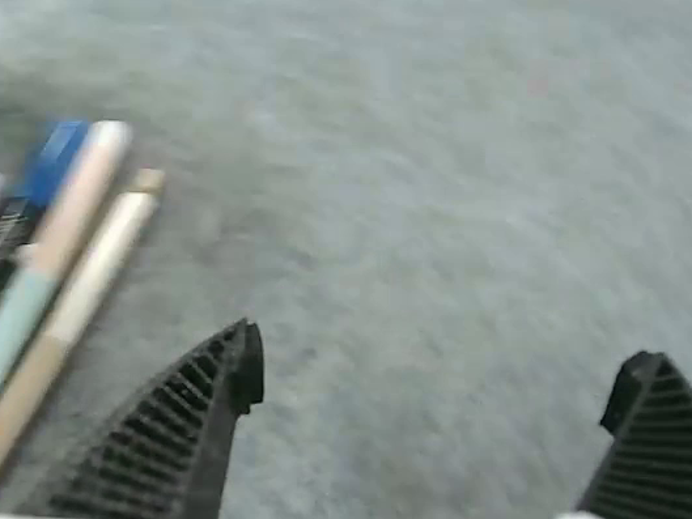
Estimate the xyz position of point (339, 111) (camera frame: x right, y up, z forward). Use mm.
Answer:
(-3, 70, 282)

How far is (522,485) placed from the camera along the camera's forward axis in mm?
234

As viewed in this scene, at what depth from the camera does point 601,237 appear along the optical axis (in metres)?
0.30

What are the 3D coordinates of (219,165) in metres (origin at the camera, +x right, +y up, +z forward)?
(-0.054, 0.040, 0.252)

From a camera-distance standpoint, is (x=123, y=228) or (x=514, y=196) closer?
(x=123, y=228)

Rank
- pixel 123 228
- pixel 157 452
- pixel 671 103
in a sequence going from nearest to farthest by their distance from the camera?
pixel 157 452, pixel 123 228, pixel 671 103

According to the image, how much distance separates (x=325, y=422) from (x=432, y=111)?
163 mm

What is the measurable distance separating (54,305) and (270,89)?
13.5cm

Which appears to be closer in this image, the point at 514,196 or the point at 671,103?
the point at 514,196

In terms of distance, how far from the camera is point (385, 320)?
0.803ft

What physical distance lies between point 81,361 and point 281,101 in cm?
14.5

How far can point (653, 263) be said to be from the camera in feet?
0.98

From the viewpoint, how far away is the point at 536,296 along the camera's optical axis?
0.27m

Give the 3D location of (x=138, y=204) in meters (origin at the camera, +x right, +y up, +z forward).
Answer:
(-0.082, 0.022, 0.230)

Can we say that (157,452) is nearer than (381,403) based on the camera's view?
Yes

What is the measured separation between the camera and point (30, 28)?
0.831 feet

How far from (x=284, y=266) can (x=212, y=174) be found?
5.1 centimetres

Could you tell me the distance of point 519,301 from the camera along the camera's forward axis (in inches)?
10.54

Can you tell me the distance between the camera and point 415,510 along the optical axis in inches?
8.60

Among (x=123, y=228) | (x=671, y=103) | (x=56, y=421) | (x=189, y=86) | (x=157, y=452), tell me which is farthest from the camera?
(x=671, y=103)

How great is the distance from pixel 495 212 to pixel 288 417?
0.14 meters

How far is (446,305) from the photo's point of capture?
0.26 meters

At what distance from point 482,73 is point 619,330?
14.6cm
